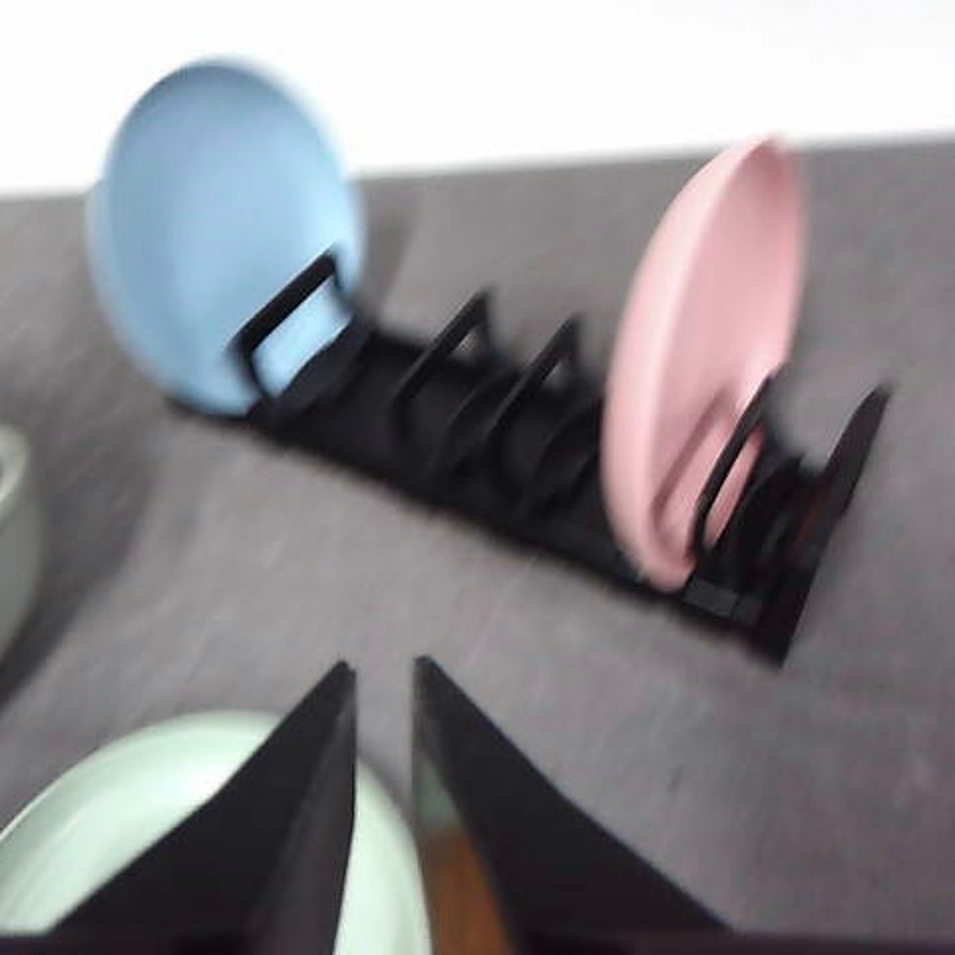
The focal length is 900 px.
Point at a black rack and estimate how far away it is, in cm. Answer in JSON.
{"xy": [490, 438], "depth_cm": 45.9}
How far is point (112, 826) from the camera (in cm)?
40.3
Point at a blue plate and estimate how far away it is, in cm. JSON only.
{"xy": [219, 197], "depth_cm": 55.9}
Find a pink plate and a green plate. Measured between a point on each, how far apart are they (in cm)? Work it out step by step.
Pink plate: pixel (711, 313), depth ≈ 45.8 cm
Green plate: pixel (128, 794), depth ≈ 40.8 cm
Gap in the image plane ≈ 36.2 cm
Depth gap = 45.8 - 40.8 = 5.0 cm
Straight-line distance = √(gap in the image plane² + depth gap²) = √(36.2² + 5.0²) = 36.5 cm
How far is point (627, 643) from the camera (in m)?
0.45
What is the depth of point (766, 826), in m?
0.38
